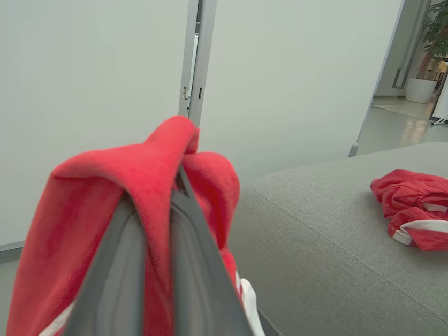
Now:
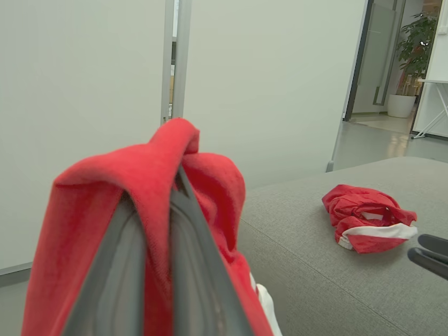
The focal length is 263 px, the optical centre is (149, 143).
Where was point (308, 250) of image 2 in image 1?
[357, 243]
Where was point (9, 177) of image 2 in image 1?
[13, 147]
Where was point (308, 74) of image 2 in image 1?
[343, 46]
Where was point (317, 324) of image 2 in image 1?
[366, 328]
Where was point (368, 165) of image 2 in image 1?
[405, 149]
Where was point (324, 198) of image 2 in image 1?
[374, 184]
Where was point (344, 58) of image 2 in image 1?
[383, 31]
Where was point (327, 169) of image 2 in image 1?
[350, 153]
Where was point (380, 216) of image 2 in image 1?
[445, 208]
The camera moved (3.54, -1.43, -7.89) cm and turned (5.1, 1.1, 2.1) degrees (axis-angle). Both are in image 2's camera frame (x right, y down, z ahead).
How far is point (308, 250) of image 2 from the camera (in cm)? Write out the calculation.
In image 1: (357, 243)
Lens distortion: too large to triangulate
Depth by eye ≈ 47.4 cm
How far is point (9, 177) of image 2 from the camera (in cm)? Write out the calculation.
In image 1: (13, 147)
Lens distortion: small
With the camera's turn undone = (13, 147) rotated by (-5.1, -1.1, -2.1) degrees = (6, 176)
Shift in x = 6 − 9 = -3 px, too small to triangulate
Depth by eye ≈ 69.1 cm
